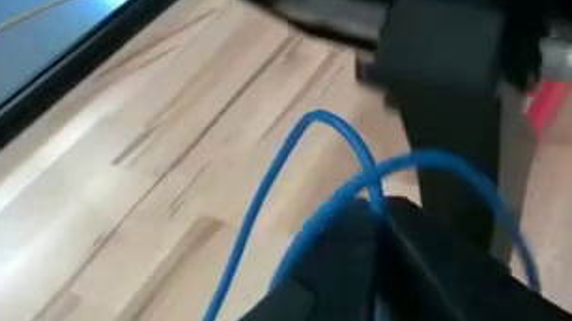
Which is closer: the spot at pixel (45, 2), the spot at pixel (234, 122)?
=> the spot at pixel (234, 122)
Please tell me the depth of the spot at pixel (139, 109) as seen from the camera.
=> ~0.435 m
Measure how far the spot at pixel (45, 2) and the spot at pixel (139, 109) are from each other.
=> ~2.532 m
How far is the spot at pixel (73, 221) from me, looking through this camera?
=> ~0.364 m
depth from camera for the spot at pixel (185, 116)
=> ~0.414 m
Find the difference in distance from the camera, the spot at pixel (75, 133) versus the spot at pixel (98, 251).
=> ~0.091 m
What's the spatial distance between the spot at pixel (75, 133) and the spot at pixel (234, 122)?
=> ~0.120 m
